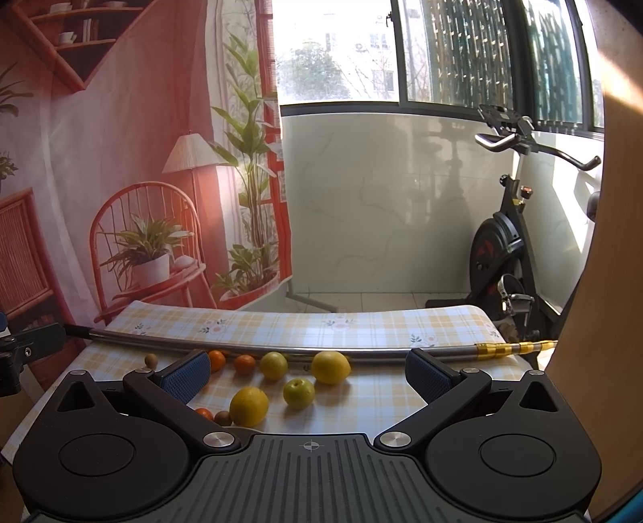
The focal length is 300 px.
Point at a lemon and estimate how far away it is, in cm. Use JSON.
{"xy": [330, 367], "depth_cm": 45.3}
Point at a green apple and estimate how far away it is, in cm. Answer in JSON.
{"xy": [298, 392], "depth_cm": 41.5}
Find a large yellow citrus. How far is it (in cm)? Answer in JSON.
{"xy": [249, 406], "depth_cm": 38.4}
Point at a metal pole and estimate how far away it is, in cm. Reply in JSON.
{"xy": [249, 349], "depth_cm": 52.6}
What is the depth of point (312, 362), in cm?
51.7
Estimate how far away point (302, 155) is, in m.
1.380
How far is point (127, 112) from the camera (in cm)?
66.7
